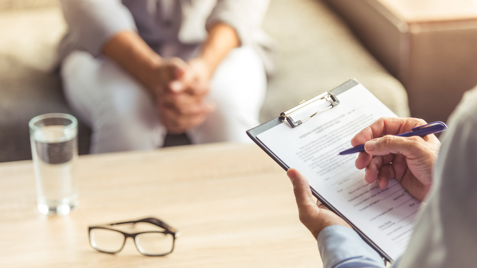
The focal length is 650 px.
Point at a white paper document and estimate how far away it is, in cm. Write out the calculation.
Pixel: (342, 171)
Edges: (308, 115), (405, 247)
Size in pixels = sqrt((405 - 308)^2 + (247 - 115)^2) = 164 px
Real size ≈ 20.6 cm
Distance = focal length * real size / size in pixels = 650 * 20.6 / 164 = 81.6 cm
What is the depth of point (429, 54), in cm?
170.8
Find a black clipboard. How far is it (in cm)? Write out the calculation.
Pixel: (285, 167)
Edges: (282, 114), (389, 261)
Size in pixels = sqrt((389 - 282)^2 + (261 - 114)^2) = 182 px
Real size ≈ 22.6 cm
Distance = focal length * real size / size in pixels = 650 * 22.6 / 182 = 80.7 cm
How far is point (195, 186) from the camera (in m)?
1.116
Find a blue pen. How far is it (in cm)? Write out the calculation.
Pixel: (412, 132)
Edges: (338, 153), (445, 124)
Size in pixels = sqrt((445 - 338)^2 + (153 - 124)^2) = 111 px
Real size ≈ 13.6 cm
Distance = focal length * real size / size in pixels = 650 * 13.6 / 111 = 79.6 cm
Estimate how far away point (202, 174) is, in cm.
114.8
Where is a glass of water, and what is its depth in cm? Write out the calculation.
Pixel: (54, 162)
Edges: (52, 113), (57, 214)
Size in pixels = sqrt((57 - 52)^2 + (214 - 113)^2) = 101 px
Real size ≈ 16.2 cm
Distance = focal length * real size / size in pixels = 650 * 16.2 / 101 = 104.3 cm
